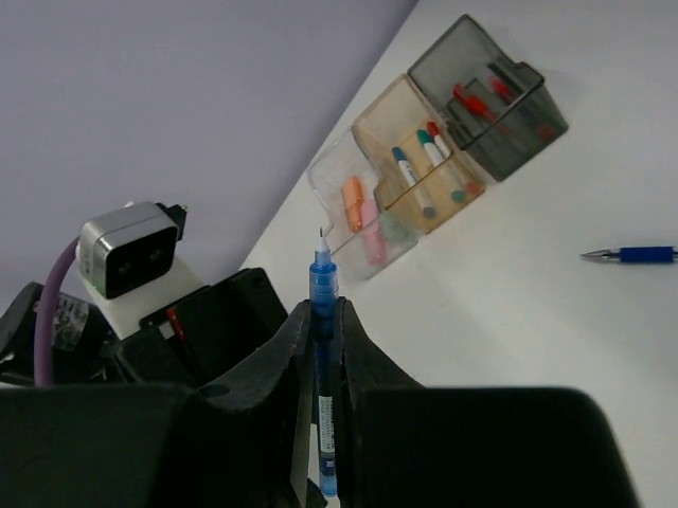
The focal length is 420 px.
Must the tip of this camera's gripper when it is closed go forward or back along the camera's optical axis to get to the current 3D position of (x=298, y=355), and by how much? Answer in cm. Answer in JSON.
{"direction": "back", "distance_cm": 5.4}

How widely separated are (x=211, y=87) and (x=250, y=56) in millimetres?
69

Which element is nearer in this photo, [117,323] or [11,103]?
[117,323]

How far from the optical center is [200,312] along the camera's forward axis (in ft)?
0.776

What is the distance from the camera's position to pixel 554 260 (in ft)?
1.033

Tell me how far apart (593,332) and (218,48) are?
0.547 meters

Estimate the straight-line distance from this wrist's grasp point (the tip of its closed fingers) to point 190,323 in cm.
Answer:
11.3

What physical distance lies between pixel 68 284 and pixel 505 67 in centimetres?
63.4

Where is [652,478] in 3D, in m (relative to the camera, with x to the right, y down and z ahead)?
(0.170, 0.121, 0.226)

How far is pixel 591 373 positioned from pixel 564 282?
67 millimetres

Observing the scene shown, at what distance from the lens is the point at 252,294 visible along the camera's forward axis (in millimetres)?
251

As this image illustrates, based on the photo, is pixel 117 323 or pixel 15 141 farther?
pixel 15 141

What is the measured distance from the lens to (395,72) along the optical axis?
0.587 m

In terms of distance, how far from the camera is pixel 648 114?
1.012 feet

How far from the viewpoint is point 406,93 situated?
46.2cm

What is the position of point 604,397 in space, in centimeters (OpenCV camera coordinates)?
(16.3, 8.7, 25.7)

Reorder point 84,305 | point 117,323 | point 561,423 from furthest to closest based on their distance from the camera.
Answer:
point 84,305
point 117,323
point 561,423

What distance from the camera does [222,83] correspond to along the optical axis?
0.579 meters

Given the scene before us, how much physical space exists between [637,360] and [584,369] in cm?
3.1

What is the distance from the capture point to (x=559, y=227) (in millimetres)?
323

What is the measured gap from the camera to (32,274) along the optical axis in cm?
58.4

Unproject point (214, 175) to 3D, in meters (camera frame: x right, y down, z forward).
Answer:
(-0.191, -0.124, 0.632)

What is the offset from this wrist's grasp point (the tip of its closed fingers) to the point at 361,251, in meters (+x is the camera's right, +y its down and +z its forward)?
(0.026, -0.025, 0.268)

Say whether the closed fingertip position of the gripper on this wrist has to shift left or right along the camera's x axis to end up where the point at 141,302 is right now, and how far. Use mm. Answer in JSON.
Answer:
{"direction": "left", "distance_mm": 104}

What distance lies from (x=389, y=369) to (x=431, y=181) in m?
0.301

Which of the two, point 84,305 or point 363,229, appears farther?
point 363,229

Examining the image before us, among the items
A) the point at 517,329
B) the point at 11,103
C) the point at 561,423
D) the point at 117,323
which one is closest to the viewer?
the point at 561,423
